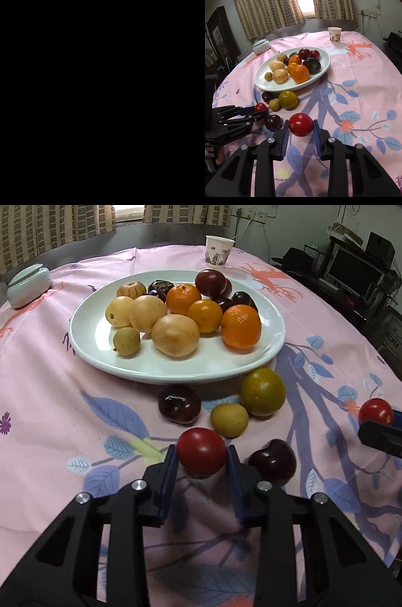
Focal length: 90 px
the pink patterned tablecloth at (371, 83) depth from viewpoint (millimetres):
186
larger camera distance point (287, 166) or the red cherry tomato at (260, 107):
red cherry tomato at (260, 107)
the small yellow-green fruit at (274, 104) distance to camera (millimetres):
202
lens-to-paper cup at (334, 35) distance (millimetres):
366
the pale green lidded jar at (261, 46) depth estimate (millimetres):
523
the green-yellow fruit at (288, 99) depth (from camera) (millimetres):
189
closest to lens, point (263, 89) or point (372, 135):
point (372, 135)
